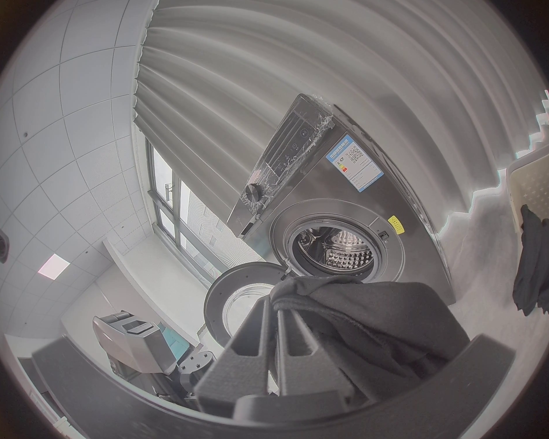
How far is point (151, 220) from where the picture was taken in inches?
123.66

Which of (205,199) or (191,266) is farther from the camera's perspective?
(191,266)

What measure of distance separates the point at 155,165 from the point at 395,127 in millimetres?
2970

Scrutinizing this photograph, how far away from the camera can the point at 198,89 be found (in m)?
0.773

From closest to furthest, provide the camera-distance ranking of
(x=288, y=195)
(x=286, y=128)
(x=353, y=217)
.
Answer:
(x=286, y=128) < (x=353, y=217) < (x=288, y=195)

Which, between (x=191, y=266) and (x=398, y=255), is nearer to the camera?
(x=398, y=255)

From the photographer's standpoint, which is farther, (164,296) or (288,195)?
(164,296)

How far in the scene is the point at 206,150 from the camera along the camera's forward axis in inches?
39.95

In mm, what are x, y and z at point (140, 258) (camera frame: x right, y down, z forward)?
(-3338, 973, 2923)

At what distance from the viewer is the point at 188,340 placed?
6.666 ft

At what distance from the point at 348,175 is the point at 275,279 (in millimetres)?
464

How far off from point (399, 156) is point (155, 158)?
2.872m

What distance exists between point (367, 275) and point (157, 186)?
3.219 meters

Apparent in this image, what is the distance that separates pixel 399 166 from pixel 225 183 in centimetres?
110.1

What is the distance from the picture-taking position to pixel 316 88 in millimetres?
508

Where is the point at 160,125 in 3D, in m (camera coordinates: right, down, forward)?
(-1.116, -0.920, 1.104)

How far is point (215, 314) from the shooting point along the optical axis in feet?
1.716

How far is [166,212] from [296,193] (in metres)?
3.042

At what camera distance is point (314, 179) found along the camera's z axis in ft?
1.126

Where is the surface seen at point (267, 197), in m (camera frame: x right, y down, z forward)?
(-0.019, -0.064, 0.436)

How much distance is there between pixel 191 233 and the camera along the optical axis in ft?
8.545

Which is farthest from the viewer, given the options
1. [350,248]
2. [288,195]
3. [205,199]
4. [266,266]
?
[205,199]

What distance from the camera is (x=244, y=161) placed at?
0.929 meters
